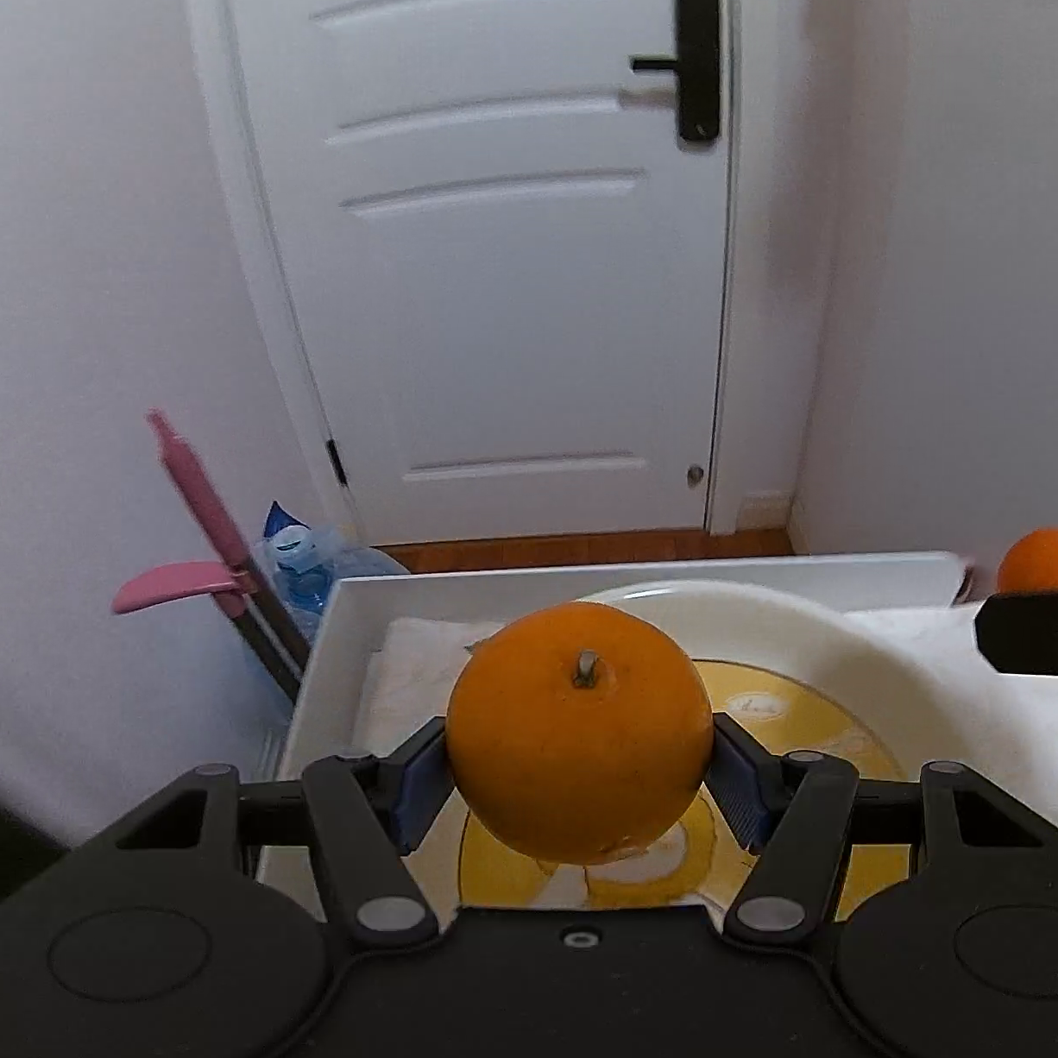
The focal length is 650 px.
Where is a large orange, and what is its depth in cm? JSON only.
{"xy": [578, 715], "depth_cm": 12.1}
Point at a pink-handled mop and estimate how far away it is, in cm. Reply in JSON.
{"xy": [233, 579], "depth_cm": 37.9}
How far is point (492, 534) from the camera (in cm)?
142.2
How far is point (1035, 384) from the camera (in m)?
0.51
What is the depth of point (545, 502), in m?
1.36
